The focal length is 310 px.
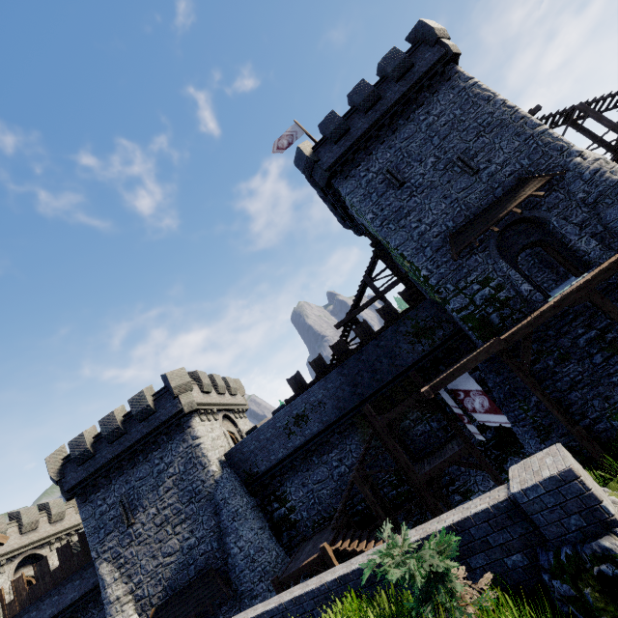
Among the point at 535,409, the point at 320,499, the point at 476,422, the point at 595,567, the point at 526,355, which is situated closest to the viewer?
the point at 595,567

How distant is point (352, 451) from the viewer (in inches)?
768

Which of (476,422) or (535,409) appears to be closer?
(535,409)

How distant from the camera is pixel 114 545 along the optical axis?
1988cm

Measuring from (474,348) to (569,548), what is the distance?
15.2 meters

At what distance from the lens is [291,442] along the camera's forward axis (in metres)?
20.4

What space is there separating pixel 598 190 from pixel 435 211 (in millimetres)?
7233

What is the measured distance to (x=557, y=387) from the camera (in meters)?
13.8

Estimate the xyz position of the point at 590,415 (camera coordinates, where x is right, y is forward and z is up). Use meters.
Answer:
(11.92, 13.09, -4.52)

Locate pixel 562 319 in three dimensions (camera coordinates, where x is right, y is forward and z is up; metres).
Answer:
(11.88, 14.48, -0.48)

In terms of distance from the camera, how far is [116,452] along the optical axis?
2119 cm

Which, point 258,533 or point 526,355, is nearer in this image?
point 526,355

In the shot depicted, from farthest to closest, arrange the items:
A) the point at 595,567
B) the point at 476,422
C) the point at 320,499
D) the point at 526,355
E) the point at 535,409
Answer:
the point at 320,499, the point at 476,422, the point at 535,409, the point at 526,355, the point at 595,567

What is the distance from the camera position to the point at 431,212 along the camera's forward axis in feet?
58.7

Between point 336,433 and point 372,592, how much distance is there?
13578 millimetres

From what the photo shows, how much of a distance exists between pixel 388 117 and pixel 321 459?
22.2 meters

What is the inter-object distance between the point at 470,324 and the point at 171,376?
1938 centimetres

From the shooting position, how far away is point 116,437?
2119 centimetres

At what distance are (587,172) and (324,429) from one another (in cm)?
1967

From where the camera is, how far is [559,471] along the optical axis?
4.67m

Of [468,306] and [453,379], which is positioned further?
[468,306]

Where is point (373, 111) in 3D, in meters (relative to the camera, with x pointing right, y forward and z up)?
(4.09, 19.70, 12.59)

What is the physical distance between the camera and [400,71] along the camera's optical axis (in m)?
19.0
